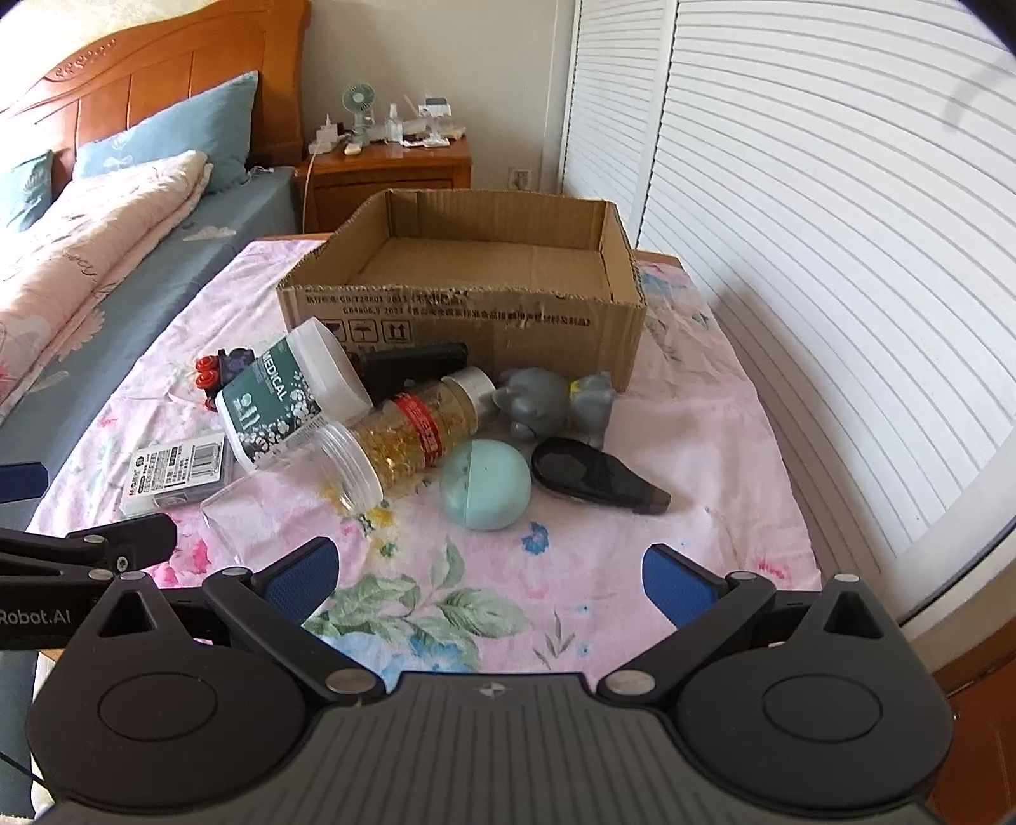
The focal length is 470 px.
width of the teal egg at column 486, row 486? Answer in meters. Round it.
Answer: approx. 0.05 m
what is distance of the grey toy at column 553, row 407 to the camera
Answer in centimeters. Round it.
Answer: approx. 28 cm
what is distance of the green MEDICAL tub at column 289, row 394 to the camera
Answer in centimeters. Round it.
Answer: approx. 25 cm
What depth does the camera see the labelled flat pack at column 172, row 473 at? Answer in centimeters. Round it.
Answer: approx. 26 cm
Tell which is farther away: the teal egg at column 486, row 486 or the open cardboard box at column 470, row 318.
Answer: the open cardboard box
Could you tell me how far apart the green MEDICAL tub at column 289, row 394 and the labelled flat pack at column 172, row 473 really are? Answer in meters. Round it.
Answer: approx. 0.11 m
